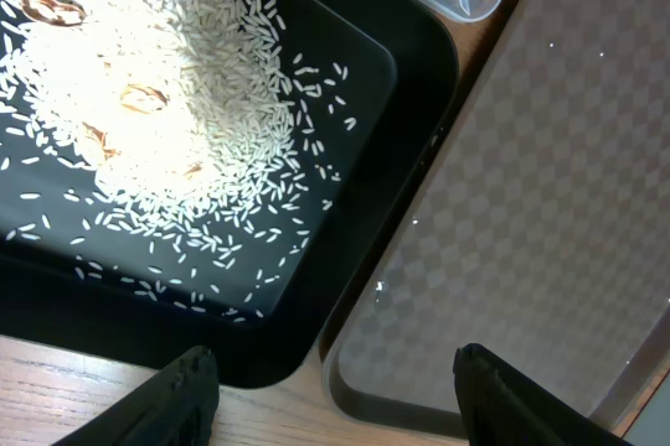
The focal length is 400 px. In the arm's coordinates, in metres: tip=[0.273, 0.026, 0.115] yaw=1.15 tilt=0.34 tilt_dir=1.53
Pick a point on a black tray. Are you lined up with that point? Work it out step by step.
Black tray: at (11, 292)
Spot straight below the gripper: (257, 213)
Error right in the image ≈ -0.107 m
Error up in the image ≈ -0.022 m
Image right, in the arm's axes = (cos(yaw), sin(yaw)) = (cos(1.15), sin(1.15)) = (0.408, 0.913)
Image up, in the arm's axes = (-sin(yaw), cos(yaw)) = (-0.913, 0.408)
Move = error right × image right + error up × image up = -0.107 × (0.408, 0.913) + (-0.022) × (-0.913, 0.408) = (-0.024, -0.107) m
New position = tip + move = (0.273, 0.026) + (-0.024, -0.107) = (0.249, -0.081) m
Length of the move = √((-0.024)² + (-0.107)²) = 0.110 m
Lined up (within 0.02 m)? 0.110 ≥ 0.02, so no
